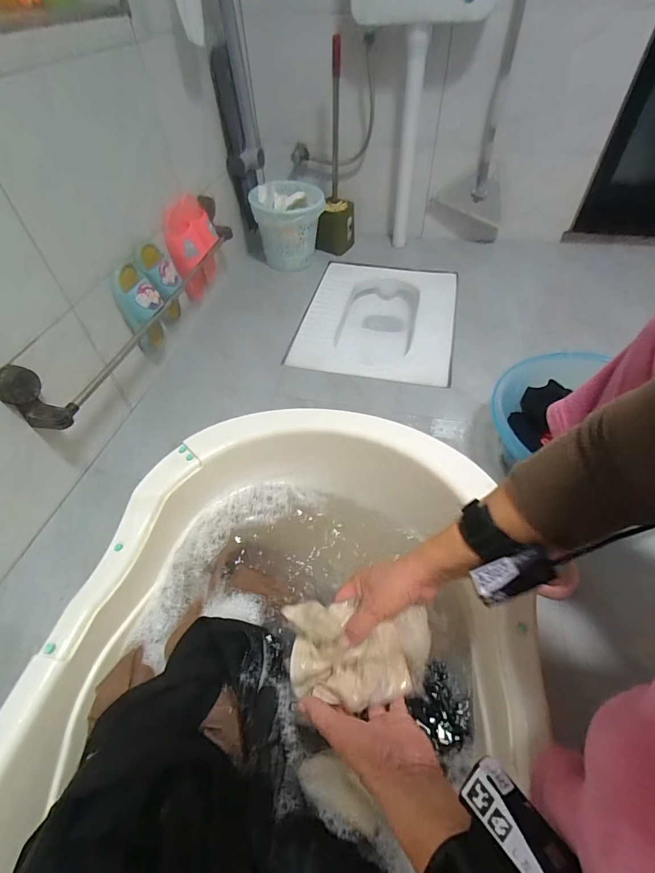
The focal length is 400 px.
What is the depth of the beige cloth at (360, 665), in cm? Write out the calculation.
Endpoints: (290, 657), (429, 657)
True size ≈ 16.1 cm
Apparent size = 429 − 290 = 139 px
Distance from the camera = focal length × true size / apparent size = 400 × 16.1 / 139 = 46.3 cm
